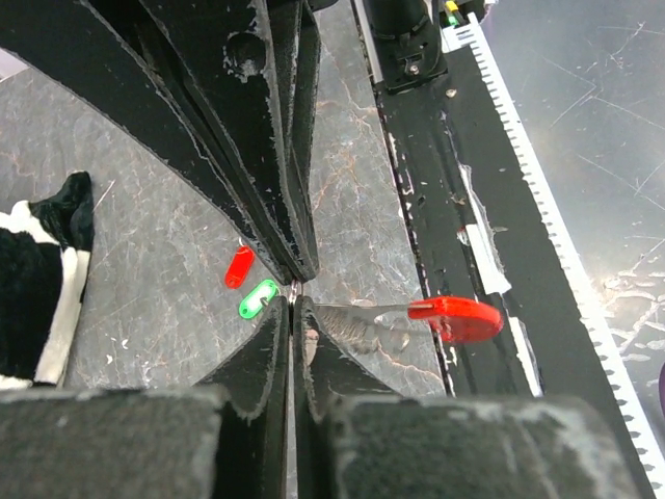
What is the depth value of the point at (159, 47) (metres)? 0.079
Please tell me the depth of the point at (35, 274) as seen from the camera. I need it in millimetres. 456
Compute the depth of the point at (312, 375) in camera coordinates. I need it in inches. 3.3
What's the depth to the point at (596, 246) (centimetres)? 39.1
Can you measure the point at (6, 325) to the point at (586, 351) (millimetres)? 519
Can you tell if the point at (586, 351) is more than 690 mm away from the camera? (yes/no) No.
